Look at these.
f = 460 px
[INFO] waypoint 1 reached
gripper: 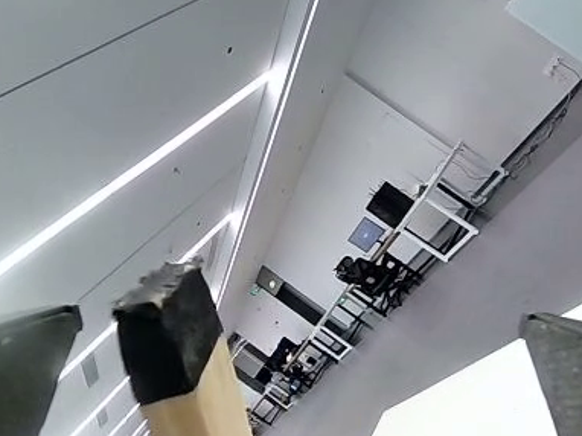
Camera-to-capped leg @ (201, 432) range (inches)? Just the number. 4.2
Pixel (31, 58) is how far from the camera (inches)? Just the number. 89.1
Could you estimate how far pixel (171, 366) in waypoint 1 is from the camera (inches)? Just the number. 4.1
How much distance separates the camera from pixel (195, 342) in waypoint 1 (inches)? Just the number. 4.5
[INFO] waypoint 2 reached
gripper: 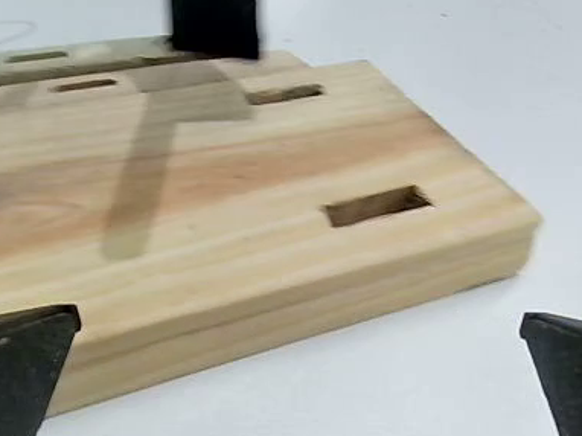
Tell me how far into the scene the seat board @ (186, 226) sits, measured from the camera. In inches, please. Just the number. 5.8
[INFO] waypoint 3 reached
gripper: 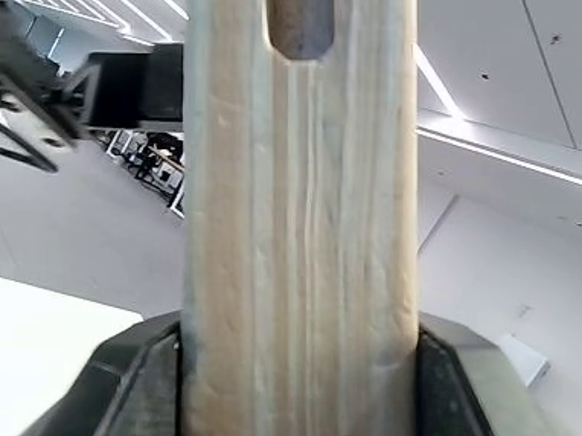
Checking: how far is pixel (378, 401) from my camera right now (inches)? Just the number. 3.0
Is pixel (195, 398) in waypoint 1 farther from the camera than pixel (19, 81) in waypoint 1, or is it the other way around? pixel (19, 81) in waypoint 1
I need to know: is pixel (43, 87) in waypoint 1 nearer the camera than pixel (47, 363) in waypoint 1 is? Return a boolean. false
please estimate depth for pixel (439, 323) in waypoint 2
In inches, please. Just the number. 5.7
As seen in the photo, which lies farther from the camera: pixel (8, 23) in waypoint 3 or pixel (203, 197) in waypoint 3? pixel (8, 23) in waypoint 3
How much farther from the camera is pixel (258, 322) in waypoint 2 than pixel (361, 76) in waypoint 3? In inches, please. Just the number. 1.6
